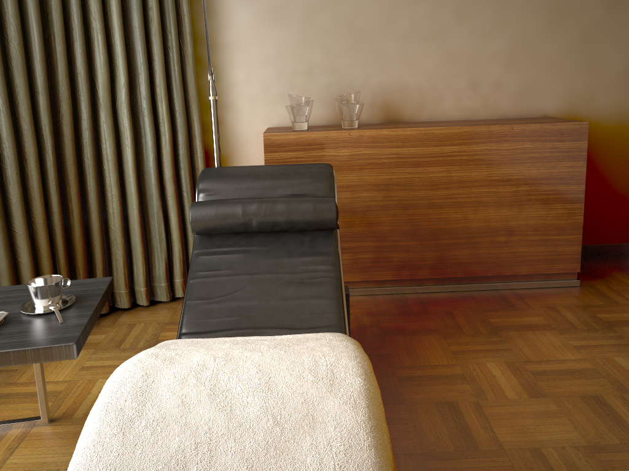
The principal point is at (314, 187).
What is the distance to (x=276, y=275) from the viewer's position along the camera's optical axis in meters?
1.99

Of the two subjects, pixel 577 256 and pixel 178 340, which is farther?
pixel 577 256

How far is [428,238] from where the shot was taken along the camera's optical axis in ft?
9.45

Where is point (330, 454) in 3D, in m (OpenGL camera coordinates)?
(0.03, -0.50, -1.01)

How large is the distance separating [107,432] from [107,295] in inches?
28.7

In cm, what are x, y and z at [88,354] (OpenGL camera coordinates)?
(-99, -74, -239)

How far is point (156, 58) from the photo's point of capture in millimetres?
2751

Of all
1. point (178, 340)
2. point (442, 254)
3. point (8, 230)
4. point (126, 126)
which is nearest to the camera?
point (178, 340)

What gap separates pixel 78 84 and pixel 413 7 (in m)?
1.83

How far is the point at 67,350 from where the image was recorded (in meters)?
1.36

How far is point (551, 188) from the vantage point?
2.84 meters

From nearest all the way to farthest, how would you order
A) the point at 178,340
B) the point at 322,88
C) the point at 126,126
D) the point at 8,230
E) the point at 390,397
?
1. the point at 178,340
2. the point at 390,397
3. the point at 8,230
4. the point at 126,126
5. the point at 322,88

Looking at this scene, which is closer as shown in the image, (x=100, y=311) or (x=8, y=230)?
(x=100, y=311)

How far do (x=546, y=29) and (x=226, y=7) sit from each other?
1836 mm

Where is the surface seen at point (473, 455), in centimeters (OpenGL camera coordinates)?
(49, -82, -166)

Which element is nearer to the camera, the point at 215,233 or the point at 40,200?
the point at 215,233

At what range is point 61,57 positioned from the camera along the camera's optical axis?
2.44 m

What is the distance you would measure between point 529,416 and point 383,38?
209 cm

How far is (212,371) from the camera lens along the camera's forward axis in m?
1.21

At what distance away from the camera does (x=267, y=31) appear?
10.1 ft

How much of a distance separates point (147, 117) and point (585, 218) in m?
2.64

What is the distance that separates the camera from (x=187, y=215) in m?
2.94

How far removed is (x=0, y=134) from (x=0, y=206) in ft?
0.99
